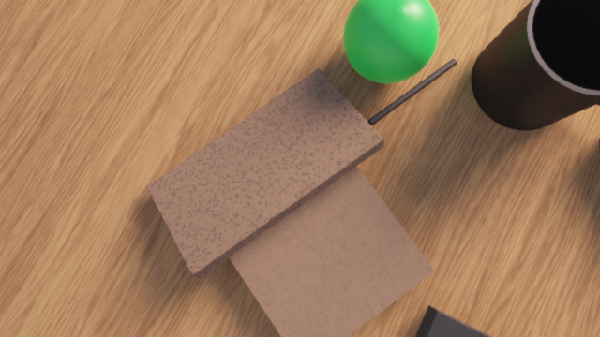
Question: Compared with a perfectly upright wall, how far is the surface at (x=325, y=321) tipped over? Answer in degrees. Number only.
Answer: 90

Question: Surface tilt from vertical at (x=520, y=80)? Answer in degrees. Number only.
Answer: 0

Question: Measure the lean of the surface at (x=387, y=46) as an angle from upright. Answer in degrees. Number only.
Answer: 51

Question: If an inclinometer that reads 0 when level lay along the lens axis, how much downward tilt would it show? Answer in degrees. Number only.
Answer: 81

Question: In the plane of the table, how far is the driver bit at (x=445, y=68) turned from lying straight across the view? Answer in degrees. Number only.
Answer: 36

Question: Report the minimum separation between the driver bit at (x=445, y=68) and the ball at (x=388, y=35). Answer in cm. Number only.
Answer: 1.4

